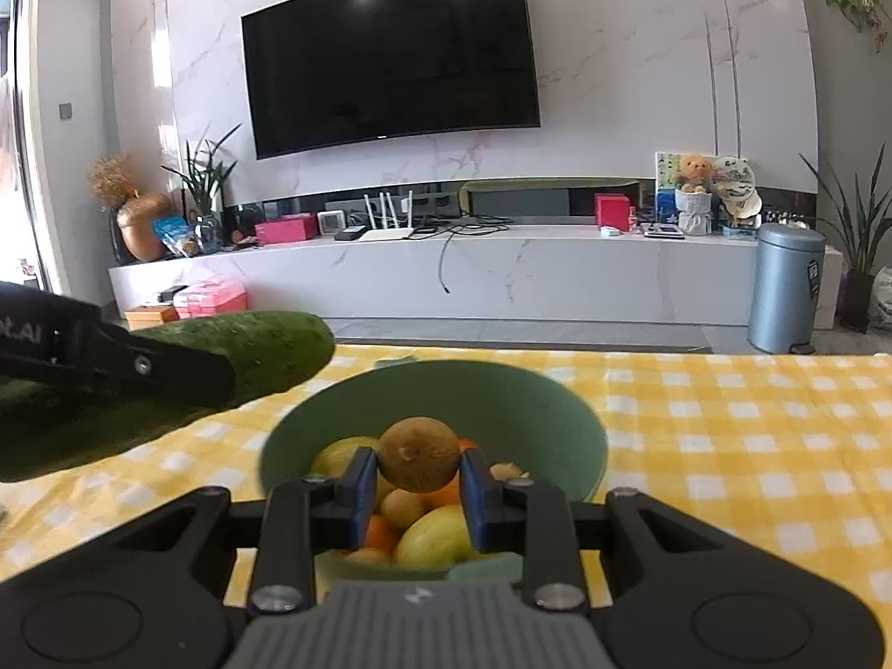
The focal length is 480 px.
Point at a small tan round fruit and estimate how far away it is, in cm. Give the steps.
Position in the image: (417, 450)
Endpoints: (419, 417), (419, 492)
Size in pixels = 492 - 417 = 75 px
Actual size ~ 2.2 cm
Depth = focal length * actual size / size in pixels = 480 * 2.2 / 75 = 14.1 cm
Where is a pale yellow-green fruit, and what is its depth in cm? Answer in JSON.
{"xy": [438, 540], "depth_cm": 21.5}
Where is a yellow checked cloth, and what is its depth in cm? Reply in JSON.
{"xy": [805, 456], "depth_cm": 29.2}
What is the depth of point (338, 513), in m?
0.098
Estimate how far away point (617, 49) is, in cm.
143.5
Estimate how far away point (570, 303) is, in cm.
164.7
